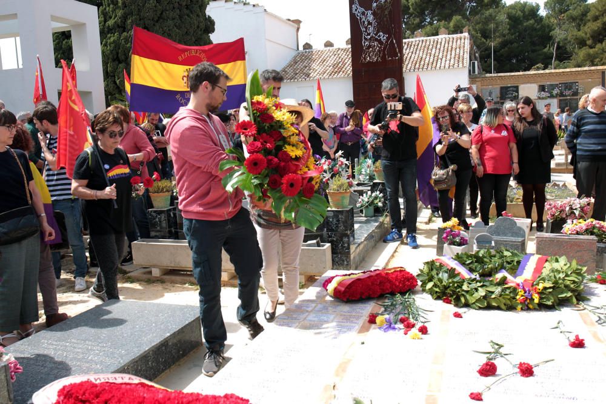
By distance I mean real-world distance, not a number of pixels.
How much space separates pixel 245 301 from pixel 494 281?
71.5 inches

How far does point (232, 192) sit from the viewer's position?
10.7 feet

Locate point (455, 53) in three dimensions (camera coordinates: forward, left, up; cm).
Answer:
(2945, -870, 847)

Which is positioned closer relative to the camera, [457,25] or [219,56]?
[219,56]

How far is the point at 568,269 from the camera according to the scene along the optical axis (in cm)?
387

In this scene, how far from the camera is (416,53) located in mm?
30750

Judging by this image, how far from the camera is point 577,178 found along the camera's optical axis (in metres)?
6.70

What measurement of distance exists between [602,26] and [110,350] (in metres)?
41.2

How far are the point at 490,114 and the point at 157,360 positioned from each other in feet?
17.3

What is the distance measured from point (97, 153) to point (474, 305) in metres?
3.22

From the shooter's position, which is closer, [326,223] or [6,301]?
[6,301]

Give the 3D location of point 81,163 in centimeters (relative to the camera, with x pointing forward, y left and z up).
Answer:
(431, 185, 32)

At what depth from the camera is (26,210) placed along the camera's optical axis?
3811mm

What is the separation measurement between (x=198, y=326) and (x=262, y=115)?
1639 millimetres

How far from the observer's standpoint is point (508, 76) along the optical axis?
96.7 ft

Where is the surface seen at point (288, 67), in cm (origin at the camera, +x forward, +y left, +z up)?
(3297, 91, 859)

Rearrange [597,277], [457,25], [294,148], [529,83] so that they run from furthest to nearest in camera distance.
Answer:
[457,25] > [529,83] > [597,277] > [294,148]

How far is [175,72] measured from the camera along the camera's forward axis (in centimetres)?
706

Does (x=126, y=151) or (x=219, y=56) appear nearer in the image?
(x=126, y=151)

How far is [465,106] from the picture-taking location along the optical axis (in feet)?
25.1

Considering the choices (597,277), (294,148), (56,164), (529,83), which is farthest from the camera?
(529,83)

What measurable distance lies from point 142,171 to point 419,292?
3.96 metres

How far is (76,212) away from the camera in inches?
218
